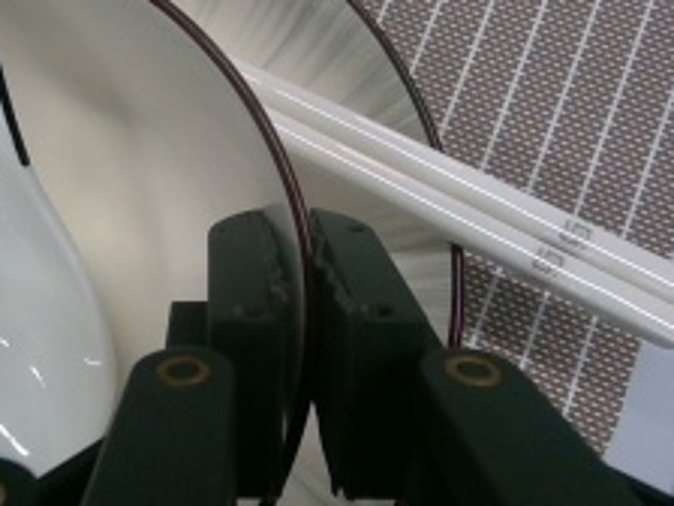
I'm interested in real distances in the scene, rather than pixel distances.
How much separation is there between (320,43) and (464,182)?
0.152ft

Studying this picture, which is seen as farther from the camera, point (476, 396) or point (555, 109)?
point (555, 109)

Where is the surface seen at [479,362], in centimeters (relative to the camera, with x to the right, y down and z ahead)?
(1.5, 1.2, 7.6)

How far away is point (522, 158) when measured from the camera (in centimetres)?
17.4

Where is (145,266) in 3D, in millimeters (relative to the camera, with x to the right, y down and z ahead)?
(-43, 3, 141)

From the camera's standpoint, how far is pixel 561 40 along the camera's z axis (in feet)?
0.587

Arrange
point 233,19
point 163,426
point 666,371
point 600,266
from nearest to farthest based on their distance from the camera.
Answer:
point 163,426 < point 600,266 < point 233,19 < point 666,371

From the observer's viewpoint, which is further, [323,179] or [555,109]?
[555,109]

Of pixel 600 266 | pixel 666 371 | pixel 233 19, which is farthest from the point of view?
pixel 666 371

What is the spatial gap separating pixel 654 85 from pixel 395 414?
0.461 ft

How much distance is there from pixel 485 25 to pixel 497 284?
0.067 meters

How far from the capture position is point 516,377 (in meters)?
0.074

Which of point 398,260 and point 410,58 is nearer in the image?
point 398,260

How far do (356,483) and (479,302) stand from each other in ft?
0.313

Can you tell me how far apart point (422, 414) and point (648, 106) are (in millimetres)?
139

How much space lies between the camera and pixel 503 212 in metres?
0.130

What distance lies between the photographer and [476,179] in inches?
5.15

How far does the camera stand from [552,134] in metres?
0.176

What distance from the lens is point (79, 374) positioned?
132mm

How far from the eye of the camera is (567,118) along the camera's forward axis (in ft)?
0.582

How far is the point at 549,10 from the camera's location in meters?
0.179

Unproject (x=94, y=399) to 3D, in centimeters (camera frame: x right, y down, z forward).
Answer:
(-5.2, 3.1, 13.4)

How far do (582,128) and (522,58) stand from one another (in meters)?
0.023
